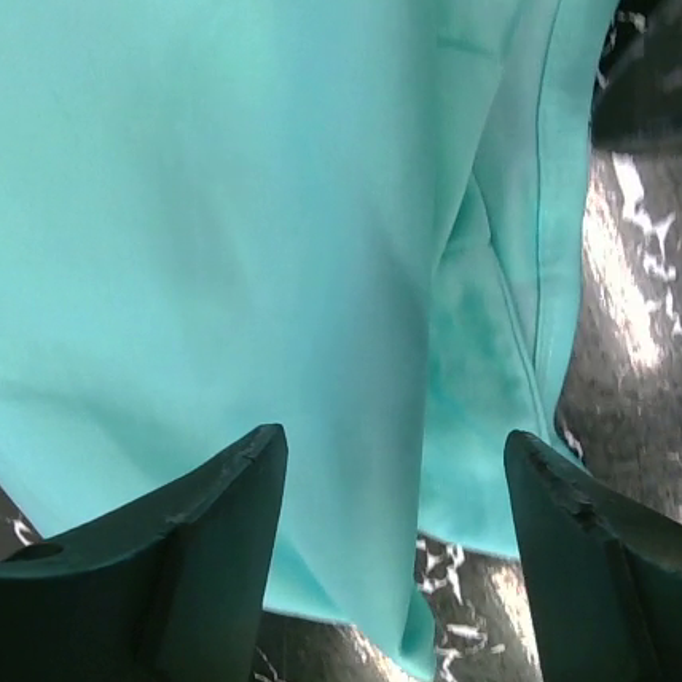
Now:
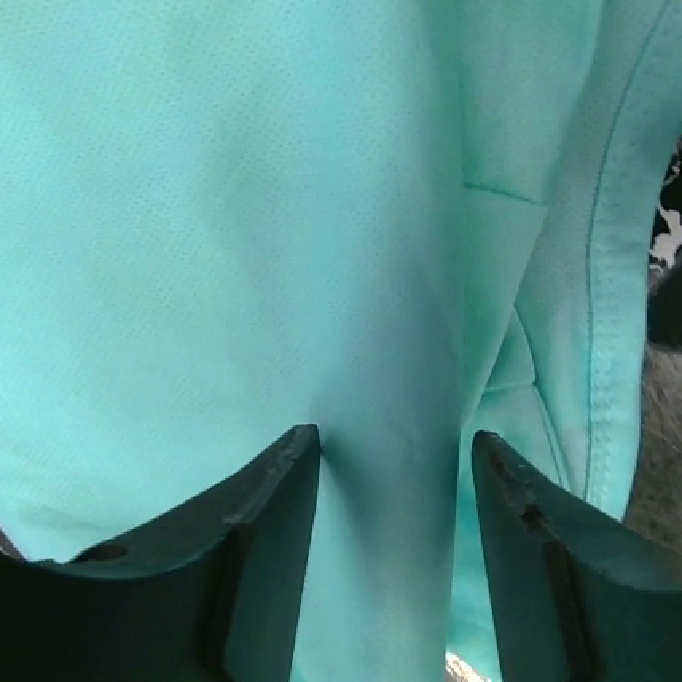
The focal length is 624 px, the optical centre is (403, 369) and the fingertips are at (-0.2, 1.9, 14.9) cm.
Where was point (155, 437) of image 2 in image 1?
[125, 301]
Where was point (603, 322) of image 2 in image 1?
[549, 183]
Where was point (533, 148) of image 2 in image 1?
[494, 1]
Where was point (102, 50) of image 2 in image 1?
out of view
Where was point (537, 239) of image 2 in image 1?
[494, 99]
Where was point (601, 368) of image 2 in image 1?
[547, 228]
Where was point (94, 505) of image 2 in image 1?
[53, 374]
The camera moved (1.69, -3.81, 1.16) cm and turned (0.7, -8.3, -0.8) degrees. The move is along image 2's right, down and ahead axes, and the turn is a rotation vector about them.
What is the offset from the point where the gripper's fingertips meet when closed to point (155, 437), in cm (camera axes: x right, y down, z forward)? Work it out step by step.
Same point in image 1: (125, 301)
Lens distortion: small
Without the rotation = (125, 301) rotated by (-0.7, 8.3, 0.8) degrees = (229, 309)
Shift in y = 309 - 437 = -128 px
Pixels from centre = 309 - 369 = -60 px
Depth = (focal length * move down - pixels from centre * move ahead) / shift = (624 * (-3.81) - (-60) * 1.16) / (-128) = (-2377.44 - (-69.6)) / (-128) = -2307.84 / (-128) = 18.0 cm
Right of the camera = (x - centre x) * depth / focal length = (155 - 403) * 18.0 / 624 = -7.2 cm
Down from the camera = (y - centre y) * depth / focal length = (437 - 369) * 18.0 / 624 = 2.0 cm
Offset = (right, down, depth) - fingertips = (-7.2, 2.0, 18.0) - (-0.2, 1.9, 14.9) = (-7.0, 0.1, 3.1) cm
Would the fingertips close on that exact spot? no
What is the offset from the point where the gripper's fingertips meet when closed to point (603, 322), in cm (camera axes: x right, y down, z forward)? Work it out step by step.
Same point in image 1: (549, 183)
Lens distortion: small
Without the rotation = (549, 183) rotated by (-0.7, 8.3, 0.8) degrees = (650, 186)
Shift in y = 186 - 322 = -136 px
Pixels from centre = 186 - 369 = -183 px
Depth = (focal length * move down - pixels from centre * move ahead) / shift = (624 * (-3.81) - (-183) * 1.16) / (-136) = (-2377.44 - (-212.28)) / (-136) = -2165.16 / (-136) = 15.9 cm
Right of the camera = (x - centre x) * depth / focal length = (603 - 403) * 15.9 / 624 = 5.1 cm
Down from the camera = (y - centre y) * depth / focal length = (322 - 369) * 15.9 / 624 = -1.2 cm
Offset = (right, down, depth) - fingertips = (5.1, -1.2, 15.9) - (-0.2, 1.9, 14.9) = (5.3, -3.1, 1.0) cm
Would the fingertips close on that exact spot? no
